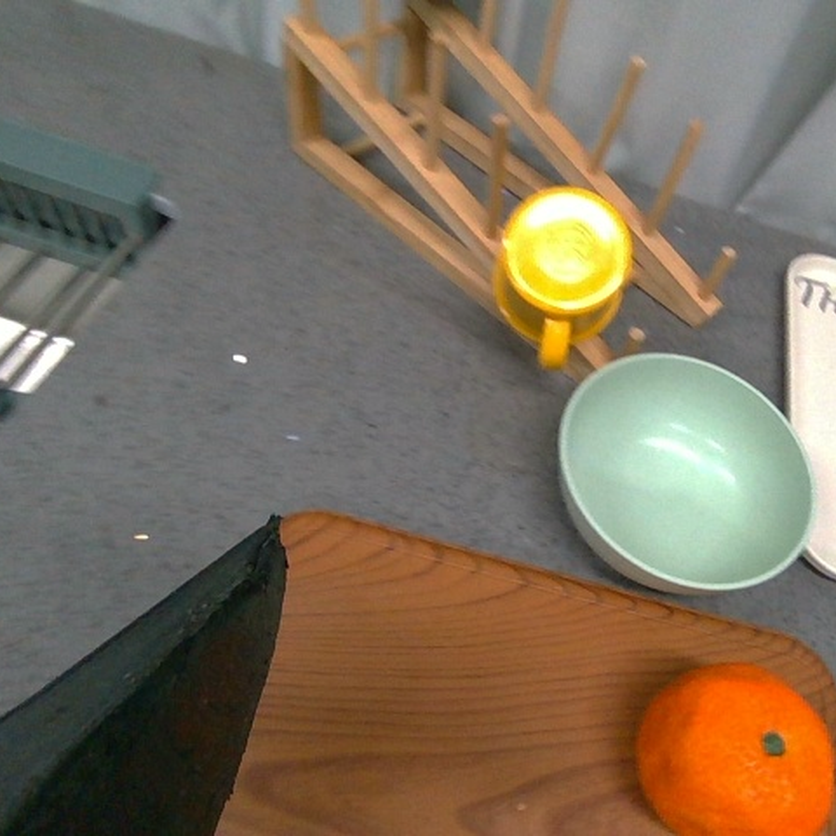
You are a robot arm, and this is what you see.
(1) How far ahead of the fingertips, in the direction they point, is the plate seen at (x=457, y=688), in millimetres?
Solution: ~137 millimetres
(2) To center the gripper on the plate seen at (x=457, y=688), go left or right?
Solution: Left
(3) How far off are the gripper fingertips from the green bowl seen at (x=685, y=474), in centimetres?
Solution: ~32.0 centimetres
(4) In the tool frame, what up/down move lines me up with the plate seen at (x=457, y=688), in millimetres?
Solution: Down by 196 millimetres
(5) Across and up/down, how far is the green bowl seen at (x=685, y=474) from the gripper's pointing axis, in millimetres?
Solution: Right by 96 millimetres and down by 160 millimetres
